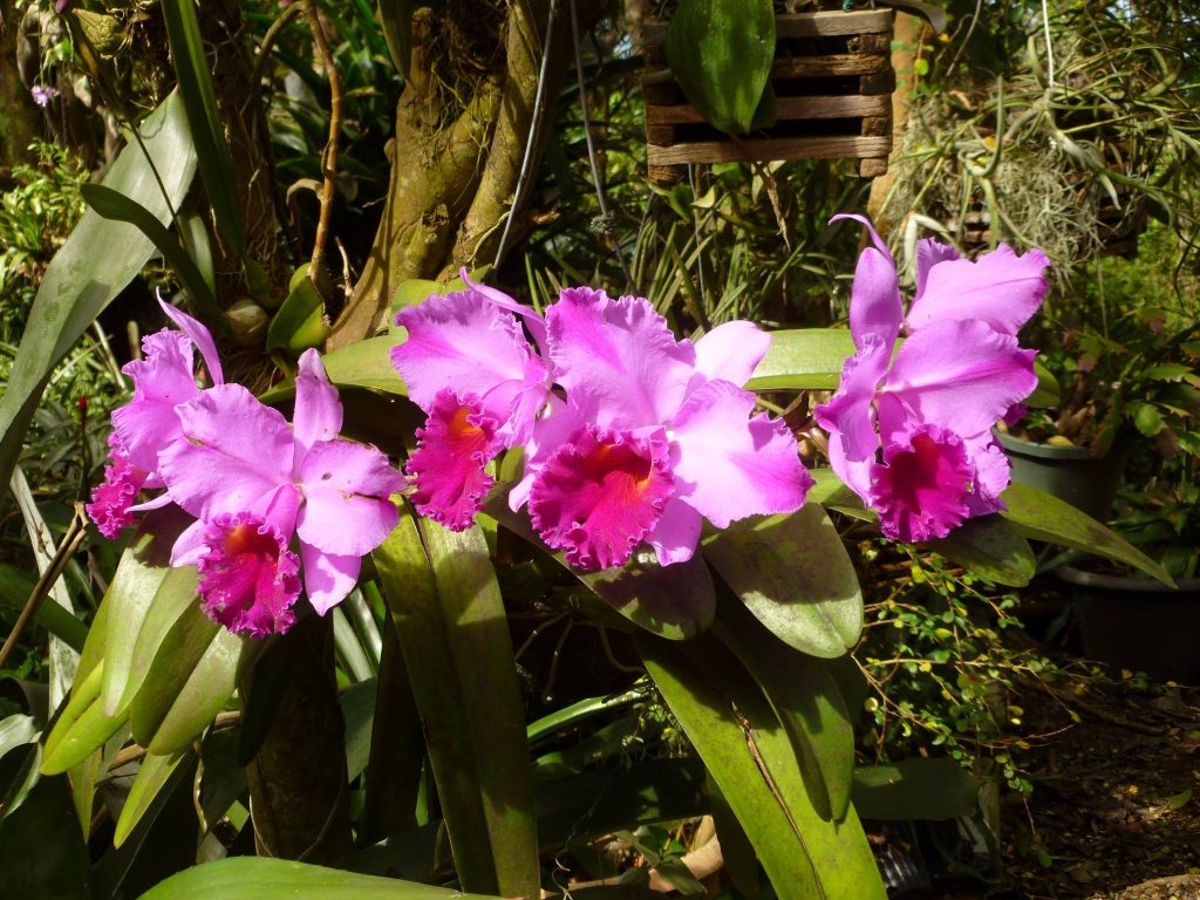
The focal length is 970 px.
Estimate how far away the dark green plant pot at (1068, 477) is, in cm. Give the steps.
Edge pixels: (998, 438), (1122, 458)
True size ≈ 27.5 cm
Apparent size = sqrt((1122 - 998)^2 + (458 - 438)^2) = 126 px
Distance from the camera = focal length * true size / apparent size = 970 * 27.5 / 126 = 211.7 cm
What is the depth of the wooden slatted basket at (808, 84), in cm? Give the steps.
Edge pixels: (643, 97), (893, 97)
True size ≈ 24.5 cm
Apparent size = 893 - 643 = 250 px
Distance from the camera = focal length * true size / apparent size = 970 * 24.5 / 250 = 95.1 cm
